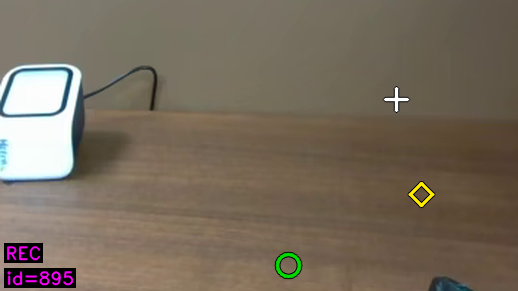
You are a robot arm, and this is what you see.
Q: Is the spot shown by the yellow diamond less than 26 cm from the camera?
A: no
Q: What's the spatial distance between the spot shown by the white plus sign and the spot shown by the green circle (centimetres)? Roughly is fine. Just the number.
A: 33
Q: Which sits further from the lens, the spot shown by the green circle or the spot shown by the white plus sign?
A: spot shown by the white plus sign
